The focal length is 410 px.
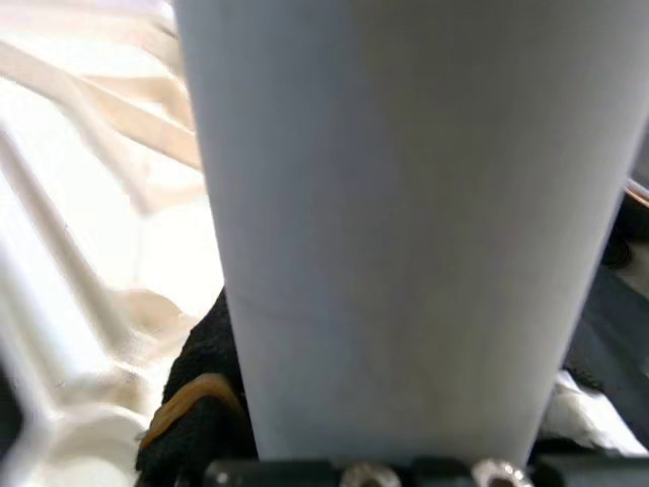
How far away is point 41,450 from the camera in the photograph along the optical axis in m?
0.170

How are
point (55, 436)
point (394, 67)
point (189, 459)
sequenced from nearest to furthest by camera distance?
point (394, 67) < point (189, 459) < point (55, 436)

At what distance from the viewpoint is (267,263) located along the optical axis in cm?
5.6

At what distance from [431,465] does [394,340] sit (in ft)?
0.067

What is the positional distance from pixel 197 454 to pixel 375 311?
0.121 ft

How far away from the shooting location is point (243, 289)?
0.198 ft

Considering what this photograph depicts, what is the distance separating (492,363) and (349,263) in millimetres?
26

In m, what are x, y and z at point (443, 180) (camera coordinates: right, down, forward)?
(0.013, -0.007, 0.046)

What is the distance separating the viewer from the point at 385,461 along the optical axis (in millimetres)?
64

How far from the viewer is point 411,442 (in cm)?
6.3

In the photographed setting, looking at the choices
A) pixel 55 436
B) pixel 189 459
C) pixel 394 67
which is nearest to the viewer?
pixel 394 67

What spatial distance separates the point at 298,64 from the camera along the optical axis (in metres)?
0.043

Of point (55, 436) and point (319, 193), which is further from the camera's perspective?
point (55, 436)

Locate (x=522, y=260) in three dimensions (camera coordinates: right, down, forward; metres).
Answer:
(0.024, 0.003, 0.051)

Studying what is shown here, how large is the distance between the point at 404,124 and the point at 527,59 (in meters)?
0.013

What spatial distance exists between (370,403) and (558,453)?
34mm

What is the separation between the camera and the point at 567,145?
1.78 inches

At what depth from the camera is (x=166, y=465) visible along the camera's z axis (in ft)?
0.206

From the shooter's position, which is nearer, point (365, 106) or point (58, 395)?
point (365, 106)

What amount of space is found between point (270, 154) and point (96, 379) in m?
0.194

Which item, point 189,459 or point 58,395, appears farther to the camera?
point 58,395

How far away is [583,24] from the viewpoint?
1.55 inches

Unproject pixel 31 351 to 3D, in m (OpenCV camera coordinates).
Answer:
(-0.136, 0.052, 0.190)
